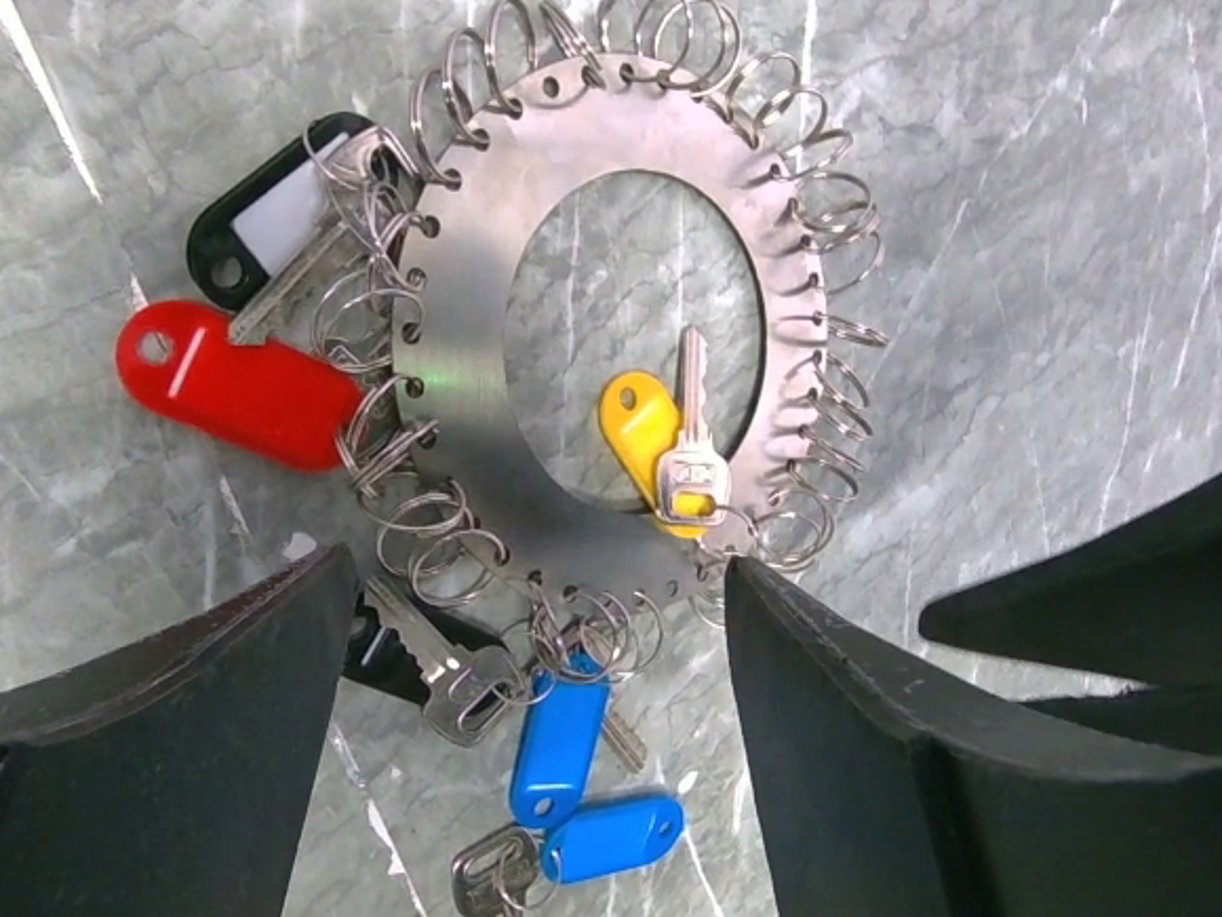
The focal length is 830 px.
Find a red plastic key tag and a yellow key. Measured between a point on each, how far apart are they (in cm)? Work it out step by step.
Red plastic key tag: at (268, 401), depth ≈ 16.0 cm
Yellow key: at (639, 414), depth ≈ 21.3 cm
Offset in the image plane ≈ 7.7 cm
Depth offset = 21.3 - 16.0 = 5.3 cm
Total distance = √(offset in the image plane² + depth offset²) = √(7.7² + 5.3²) = 9.3 cm
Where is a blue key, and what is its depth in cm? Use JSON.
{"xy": [616, 835], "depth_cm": 23.0}
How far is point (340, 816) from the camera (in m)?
0.19
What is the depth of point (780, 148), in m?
0.23
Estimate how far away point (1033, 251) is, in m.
0.31
